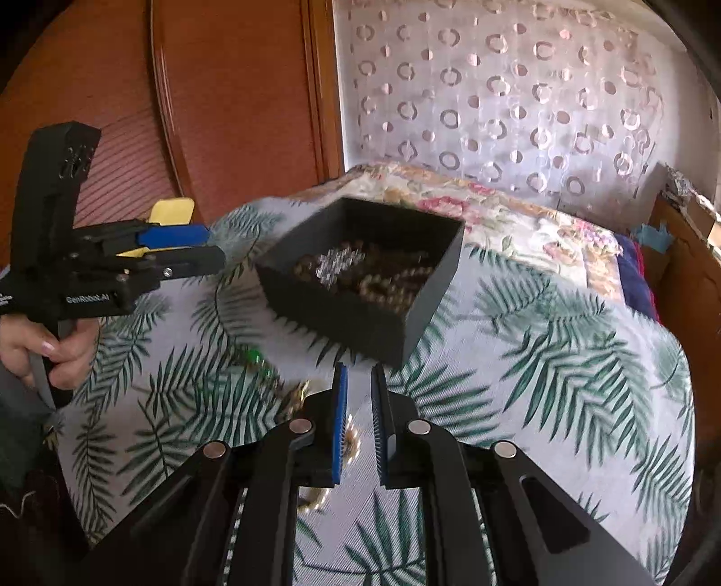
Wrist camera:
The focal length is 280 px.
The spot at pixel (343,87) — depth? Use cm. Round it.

172 cm.

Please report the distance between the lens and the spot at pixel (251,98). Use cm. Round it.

78 cm.

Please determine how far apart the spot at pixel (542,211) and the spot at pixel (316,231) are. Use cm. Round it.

117 cm.

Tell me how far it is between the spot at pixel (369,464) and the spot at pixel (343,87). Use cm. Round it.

242 cm.

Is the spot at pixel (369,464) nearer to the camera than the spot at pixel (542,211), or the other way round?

The spot at pixel (369,464).

